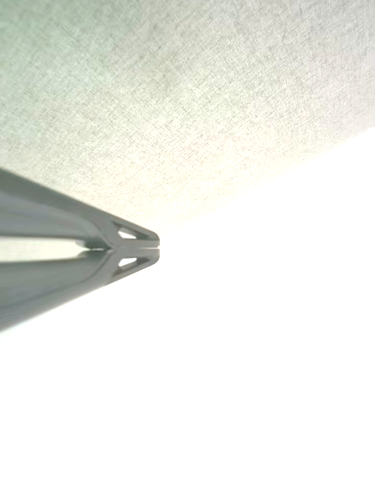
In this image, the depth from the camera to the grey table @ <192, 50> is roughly 144 millimeters.
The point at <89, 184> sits 215 millimeters from the camera.
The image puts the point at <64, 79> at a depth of 140 millimeters.
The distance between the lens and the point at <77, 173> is 201 millimeters.
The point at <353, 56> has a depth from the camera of 178 millimeters.
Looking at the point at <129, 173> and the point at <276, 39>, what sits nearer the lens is the point at <276, 39>.
